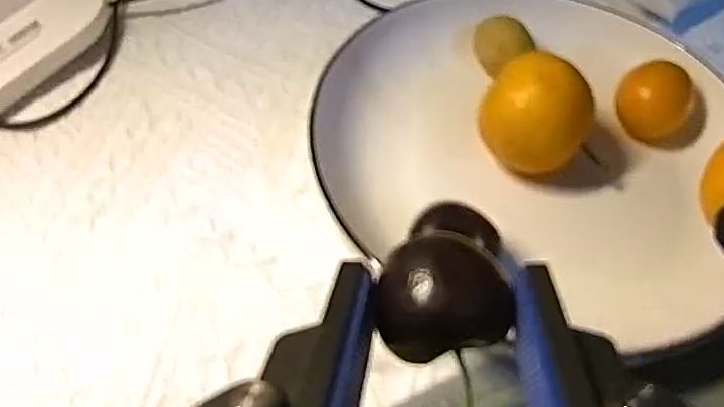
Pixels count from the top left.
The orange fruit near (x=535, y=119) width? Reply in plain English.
Around 38 mm across.

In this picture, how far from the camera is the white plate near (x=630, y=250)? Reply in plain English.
Somewhere near 210 mm.

